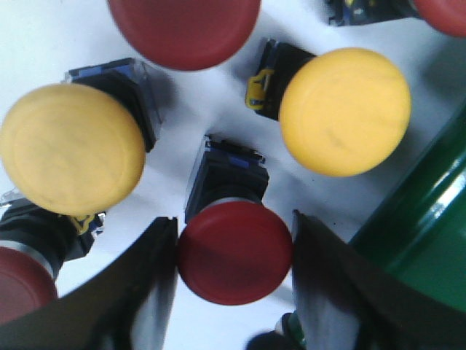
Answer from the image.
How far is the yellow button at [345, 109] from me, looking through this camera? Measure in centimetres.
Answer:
10.3 centimetres
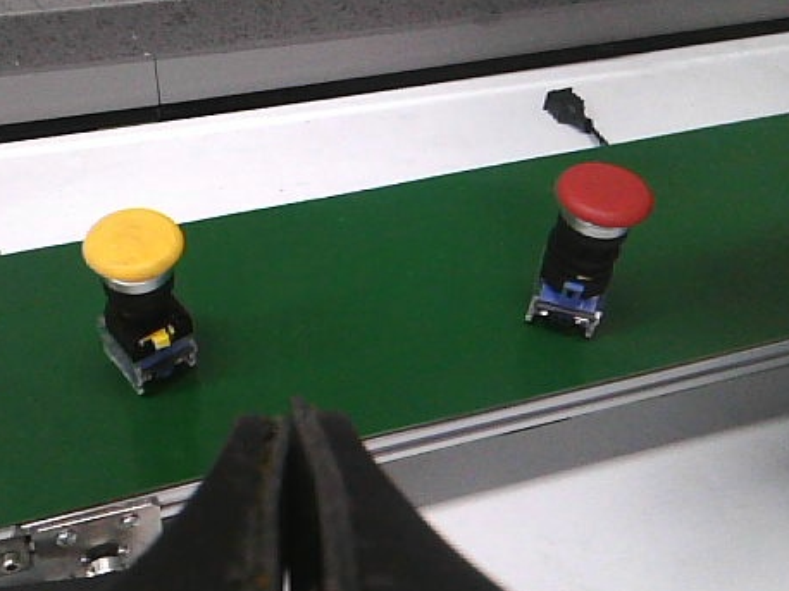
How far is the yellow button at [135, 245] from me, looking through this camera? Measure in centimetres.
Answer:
32.2 centimetres
